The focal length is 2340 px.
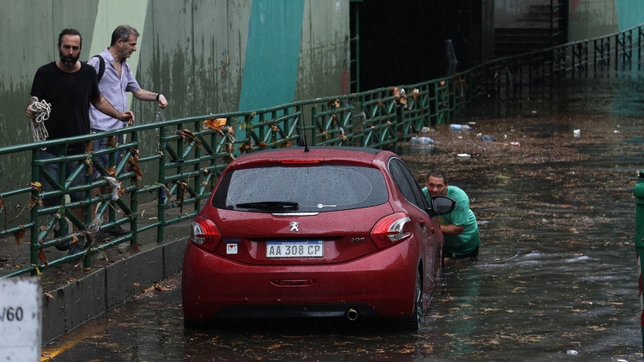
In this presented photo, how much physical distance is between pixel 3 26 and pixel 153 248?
11.7 feet

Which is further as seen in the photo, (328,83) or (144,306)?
(328,83)

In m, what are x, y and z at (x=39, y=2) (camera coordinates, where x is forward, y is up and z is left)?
(23.37, 1.78, 2.83)

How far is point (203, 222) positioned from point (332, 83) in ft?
97.9

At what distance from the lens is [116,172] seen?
1863 cm

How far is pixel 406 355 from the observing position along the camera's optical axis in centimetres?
1458

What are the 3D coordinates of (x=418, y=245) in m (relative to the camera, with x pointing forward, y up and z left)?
(16.21, -0.45, -0.67)

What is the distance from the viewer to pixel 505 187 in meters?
32.0

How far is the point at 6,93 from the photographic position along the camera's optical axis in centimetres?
2219

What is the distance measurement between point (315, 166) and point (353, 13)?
48978 millimetres

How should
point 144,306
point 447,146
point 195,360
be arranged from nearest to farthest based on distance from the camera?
point 195,360, point 144,306, point 447,146

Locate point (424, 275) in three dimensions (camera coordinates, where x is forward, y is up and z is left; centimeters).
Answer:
(1668, -68, -73)

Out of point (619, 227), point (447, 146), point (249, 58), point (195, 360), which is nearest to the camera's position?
point (195, 360)

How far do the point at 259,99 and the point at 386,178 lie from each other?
21.0m

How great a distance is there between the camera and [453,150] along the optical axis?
139 feet

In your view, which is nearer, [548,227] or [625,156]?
[548,227]

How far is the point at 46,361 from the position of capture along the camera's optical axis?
1439 cm

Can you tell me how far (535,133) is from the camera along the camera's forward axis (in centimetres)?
4870

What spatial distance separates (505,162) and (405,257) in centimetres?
2267

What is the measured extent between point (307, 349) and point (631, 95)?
54.1 m

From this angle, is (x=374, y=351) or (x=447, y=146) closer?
(x=374, y=351)

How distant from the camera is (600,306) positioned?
17394 mm

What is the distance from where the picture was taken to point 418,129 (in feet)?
159
